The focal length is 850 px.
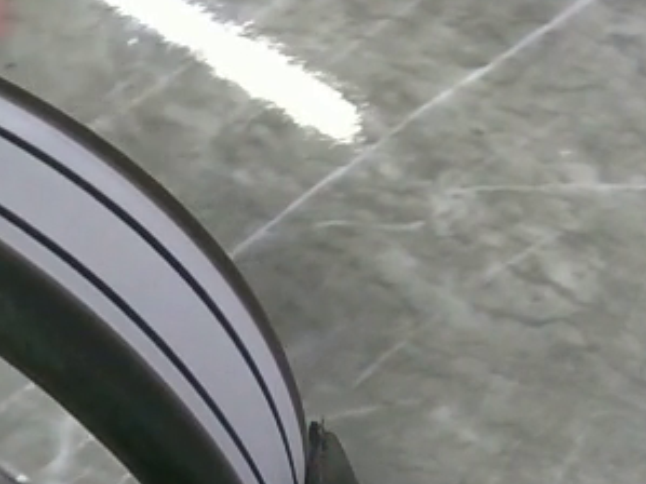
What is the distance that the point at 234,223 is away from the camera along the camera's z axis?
37.5cm

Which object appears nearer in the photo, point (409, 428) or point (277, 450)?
point (277, 450)

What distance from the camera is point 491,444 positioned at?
0.36 metres

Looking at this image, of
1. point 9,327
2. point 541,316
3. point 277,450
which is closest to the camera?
point 9,327

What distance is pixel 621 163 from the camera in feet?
1.19

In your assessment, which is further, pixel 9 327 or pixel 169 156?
pixel 169 156

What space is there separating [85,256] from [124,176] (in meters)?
0.02

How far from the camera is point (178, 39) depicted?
382 millimetres

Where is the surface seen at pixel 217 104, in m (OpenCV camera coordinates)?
(-0.046, -0.059, 0.379)

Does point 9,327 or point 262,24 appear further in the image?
point 262,24

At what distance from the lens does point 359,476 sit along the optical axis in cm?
36.3

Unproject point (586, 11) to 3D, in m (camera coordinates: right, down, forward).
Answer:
(0.110, -0.095, 0.368)

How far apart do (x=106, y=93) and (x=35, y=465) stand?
17.0cm

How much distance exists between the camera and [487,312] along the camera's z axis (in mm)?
364

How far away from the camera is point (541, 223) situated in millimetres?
364

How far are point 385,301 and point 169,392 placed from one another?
288mm

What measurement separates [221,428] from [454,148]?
0.970 ft

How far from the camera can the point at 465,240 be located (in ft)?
1.20

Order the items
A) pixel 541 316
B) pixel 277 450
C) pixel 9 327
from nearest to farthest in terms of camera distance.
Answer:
pixel 9 327
pixel 277 450
pixel 541 316

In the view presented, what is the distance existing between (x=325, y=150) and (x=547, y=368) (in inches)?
5.26

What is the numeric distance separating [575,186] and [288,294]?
130 mm

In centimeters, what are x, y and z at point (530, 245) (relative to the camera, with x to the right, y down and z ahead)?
(8.8, 0.2, 36.4)

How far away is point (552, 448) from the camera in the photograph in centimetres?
35.8
